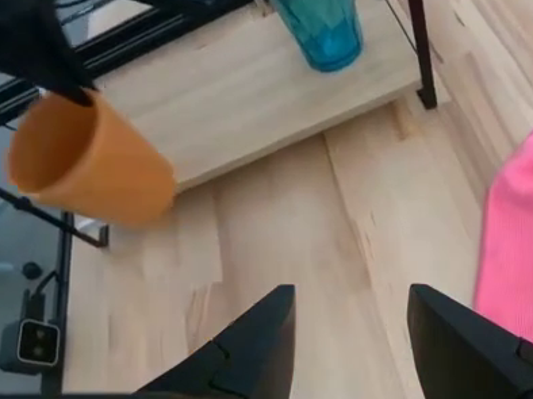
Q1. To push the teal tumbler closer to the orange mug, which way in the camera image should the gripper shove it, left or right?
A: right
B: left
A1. B: left

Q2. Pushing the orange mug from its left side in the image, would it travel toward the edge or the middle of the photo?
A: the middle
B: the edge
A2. A: the middle

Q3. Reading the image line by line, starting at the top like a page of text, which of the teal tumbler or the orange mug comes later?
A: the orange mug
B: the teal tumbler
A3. A: the orange mug

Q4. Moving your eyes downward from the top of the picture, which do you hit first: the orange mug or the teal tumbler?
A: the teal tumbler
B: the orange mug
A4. A: the teal tumbler

